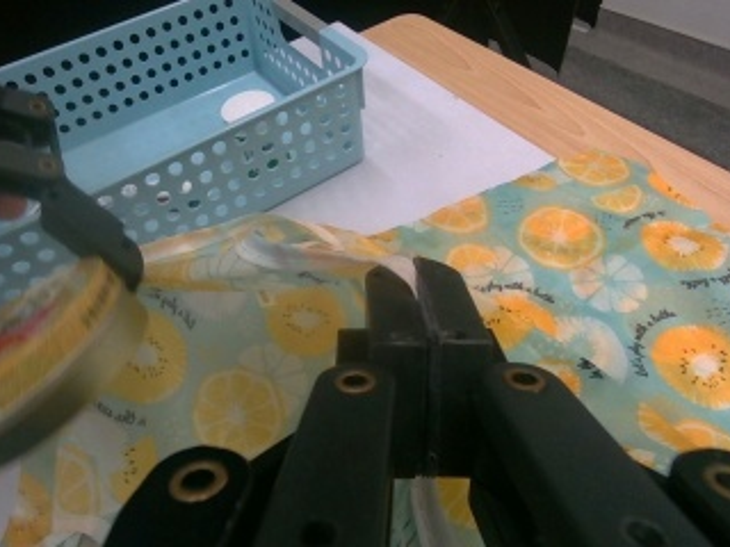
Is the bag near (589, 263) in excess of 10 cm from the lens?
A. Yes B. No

A

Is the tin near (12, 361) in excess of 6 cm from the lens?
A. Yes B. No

A

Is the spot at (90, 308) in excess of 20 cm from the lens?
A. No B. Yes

A

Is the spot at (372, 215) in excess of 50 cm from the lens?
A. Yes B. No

B

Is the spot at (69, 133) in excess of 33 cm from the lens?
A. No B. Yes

B

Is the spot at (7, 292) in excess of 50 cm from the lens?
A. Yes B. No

B

